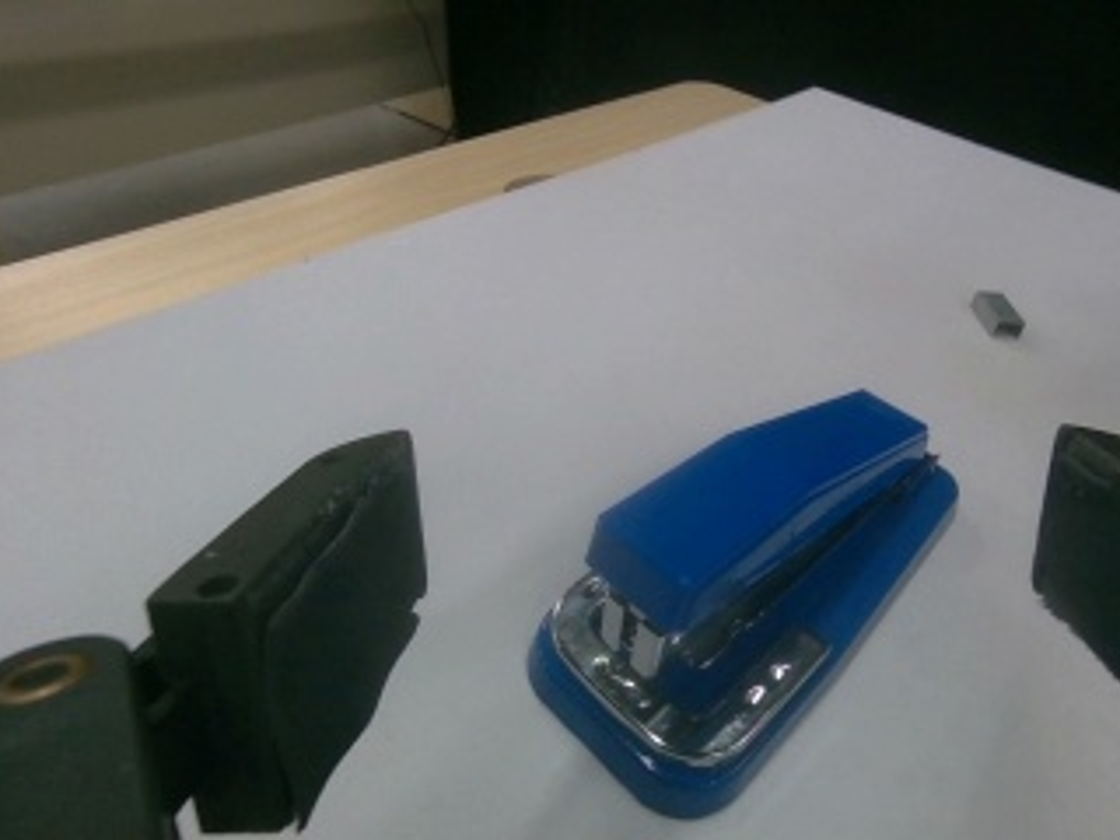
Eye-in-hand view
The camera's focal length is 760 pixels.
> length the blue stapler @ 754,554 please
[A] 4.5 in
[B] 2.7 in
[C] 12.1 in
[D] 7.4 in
A
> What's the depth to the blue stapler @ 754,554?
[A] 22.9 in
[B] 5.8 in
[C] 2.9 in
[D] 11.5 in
B
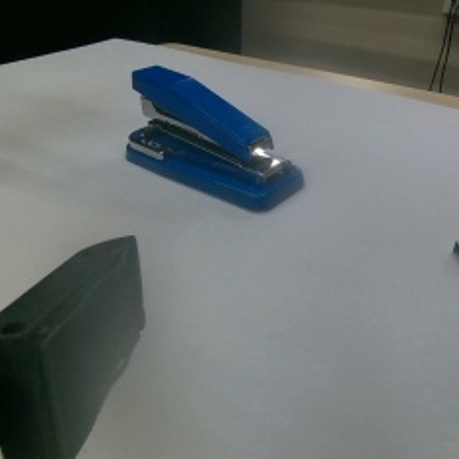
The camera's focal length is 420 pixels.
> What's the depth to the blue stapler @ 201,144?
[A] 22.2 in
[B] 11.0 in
B
